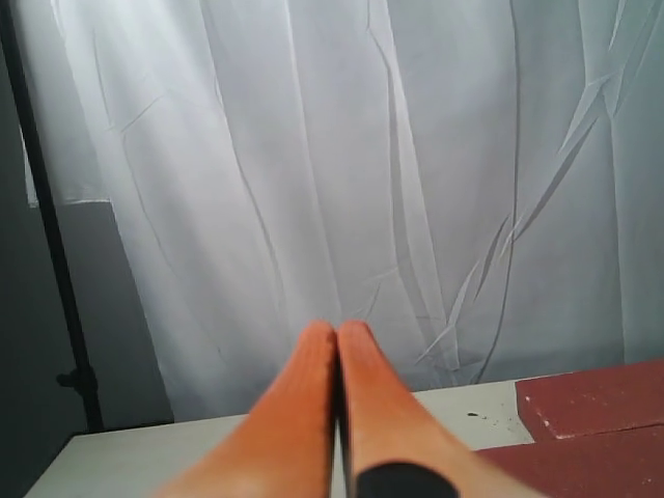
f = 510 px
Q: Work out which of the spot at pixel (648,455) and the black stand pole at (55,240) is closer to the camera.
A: The closer one is the spot at pixel (648,455).
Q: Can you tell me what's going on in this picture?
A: Two orange gripper fingers point toward a pale surface with dark red blocks on the right, in front of a wrinkled white sheet and a black pole.
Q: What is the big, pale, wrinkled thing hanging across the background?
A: It looks like a creased white sheet or curtain used as a backdrop.
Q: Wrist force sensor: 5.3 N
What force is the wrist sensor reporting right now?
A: 5.3 N
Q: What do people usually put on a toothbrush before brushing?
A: Toothpaste
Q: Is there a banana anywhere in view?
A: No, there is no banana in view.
